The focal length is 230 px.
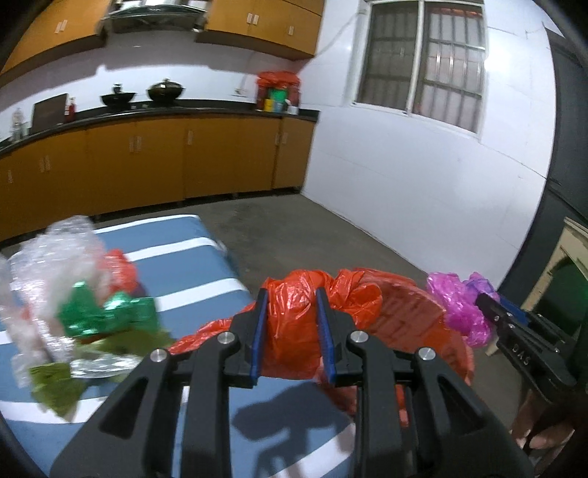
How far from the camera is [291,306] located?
0.378 ft

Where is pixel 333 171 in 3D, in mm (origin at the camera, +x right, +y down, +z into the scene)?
(335, -596, 1859)

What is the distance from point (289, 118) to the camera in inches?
67.72

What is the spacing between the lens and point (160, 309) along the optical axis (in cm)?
24.7

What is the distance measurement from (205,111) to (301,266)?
48.86 inches

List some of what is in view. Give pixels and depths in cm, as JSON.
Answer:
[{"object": "orange basket", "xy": [415, 316], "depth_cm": 36.8}, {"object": "crumpled orange plastic bag", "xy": [290, 316], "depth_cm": 11.1}, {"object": "blue-and-white striped table", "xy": [176, 235], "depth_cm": 40.3}]

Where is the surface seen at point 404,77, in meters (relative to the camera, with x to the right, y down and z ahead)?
(0.874, -1.300, 1.287)

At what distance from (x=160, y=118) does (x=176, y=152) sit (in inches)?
11.28

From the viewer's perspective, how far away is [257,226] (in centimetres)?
153.0

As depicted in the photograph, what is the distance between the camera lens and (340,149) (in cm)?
174.7

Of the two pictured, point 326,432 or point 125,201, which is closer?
point 326,432

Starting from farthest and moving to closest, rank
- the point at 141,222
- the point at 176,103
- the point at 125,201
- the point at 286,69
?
the point at 286,69 > the point at 176,103 > the point at 125,201 > the point at 141,222

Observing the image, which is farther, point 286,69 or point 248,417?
point 286,69

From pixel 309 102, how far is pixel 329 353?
228.9cm

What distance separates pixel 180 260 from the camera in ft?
1.12

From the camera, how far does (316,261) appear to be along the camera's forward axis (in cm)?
128.5

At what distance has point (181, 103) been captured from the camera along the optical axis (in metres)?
1.55

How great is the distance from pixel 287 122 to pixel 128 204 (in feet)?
4.68
